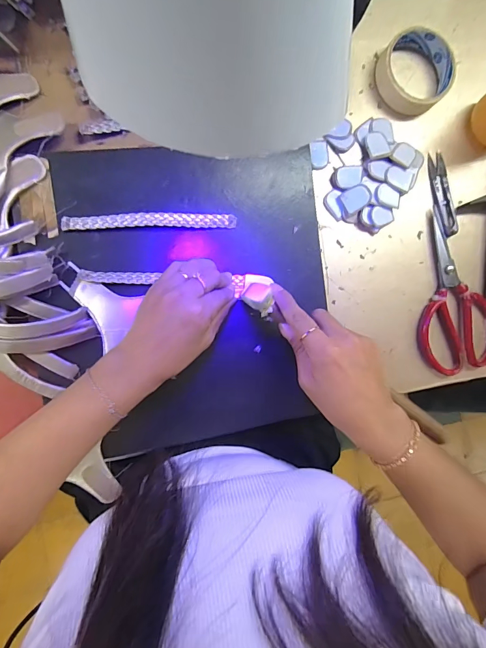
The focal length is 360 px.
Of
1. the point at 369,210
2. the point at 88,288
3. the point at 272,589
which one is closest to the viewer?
the point at 272,589

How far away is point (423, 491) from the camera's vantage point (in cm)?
32.7

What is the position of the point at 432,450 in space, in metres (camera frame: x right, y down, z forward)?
(0.171, 0.113, 0.327)

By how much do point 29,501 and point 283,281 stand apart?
0.301 metres

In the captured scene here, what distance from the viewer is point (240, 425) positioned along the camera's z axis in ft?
1.321

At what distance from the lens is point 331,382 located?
311 millimetres

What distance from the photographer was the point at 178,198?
0.371 m

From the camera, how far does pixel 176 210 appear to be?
36.9 centimetres

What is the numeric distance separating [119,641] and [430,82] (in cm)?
58.1

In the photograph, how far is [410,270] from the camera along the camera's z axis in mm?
439

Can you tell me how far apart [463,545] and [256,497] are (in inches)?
8.68

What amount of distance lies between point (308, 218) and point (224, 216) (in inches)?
3.62

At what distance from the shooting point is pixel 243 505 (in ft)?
0.802

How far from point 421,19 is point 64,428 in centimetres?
58.8

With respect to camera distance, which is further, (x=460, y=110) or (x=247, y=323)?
(x=460, y=110)

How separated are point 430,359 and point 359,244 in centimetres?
16.3

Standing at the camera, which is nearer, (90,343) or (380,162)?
(90,343)

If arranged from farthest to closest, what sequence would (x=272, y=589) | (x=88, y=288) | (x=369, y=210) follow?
1. (x=369, y=210)
2. (x=88, y=288)
3. (x=272, y=589)

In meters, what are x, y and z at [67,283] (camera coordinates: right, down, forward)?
(-0.173, -0.039, 0.358)

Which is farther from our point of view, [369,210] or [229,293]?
[369,210]

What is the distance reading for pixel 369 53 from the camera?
1.394 feet

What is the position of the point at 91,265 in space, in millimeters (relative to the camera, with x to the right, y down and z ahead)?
(-151, -59, 363)

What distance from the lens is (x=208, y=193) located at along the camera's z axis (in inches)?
14.76
